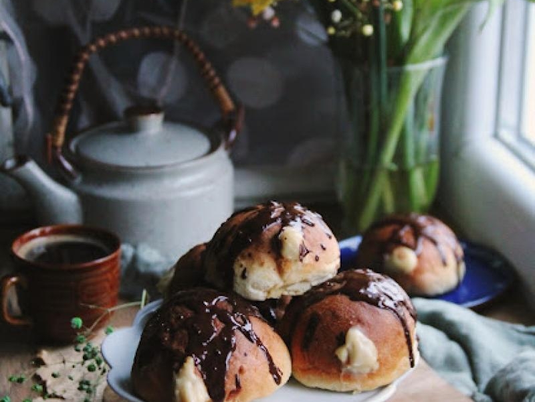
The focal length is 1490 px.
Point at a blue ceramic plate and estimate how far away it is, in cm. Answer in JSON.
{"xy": [475, 279], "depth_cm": 126.4}
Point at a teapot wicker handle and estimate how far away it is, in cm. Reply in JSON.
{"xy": [122, 37], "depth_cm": 130.1}
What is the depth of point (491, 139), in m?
1.369
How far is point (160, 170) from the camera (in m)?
1.259
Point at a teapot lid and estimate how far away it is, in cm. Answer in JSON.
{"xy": [142, 141], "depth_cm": 128.4}
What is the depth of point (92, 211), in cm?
127.7
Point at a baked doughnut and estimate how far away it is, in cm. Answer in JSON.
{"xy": [351, 332], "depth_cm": 101.0}
